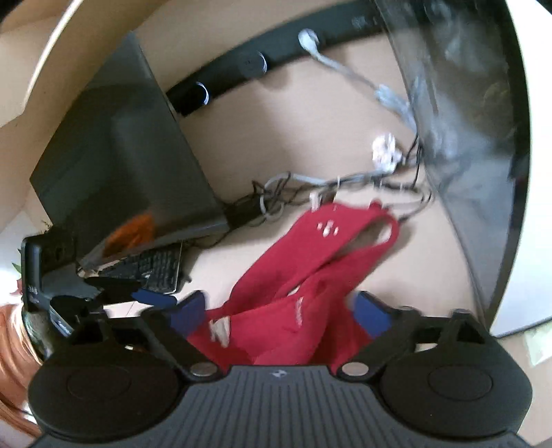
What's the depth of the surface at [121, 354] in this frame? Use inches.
roughly 2.1 inches
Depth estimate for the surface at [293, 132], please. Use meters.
roughly 0.518 meters
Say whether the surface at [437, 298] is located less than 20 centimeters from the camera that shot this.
no
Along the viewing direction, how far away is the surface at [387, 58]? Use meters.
roughly 0.365 meters
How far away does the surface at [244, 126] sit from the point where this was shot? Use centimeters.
roughly 52.4 centimeters
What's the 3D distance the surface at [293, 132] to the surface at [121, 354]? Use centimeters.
roughly 53.6 centimeters
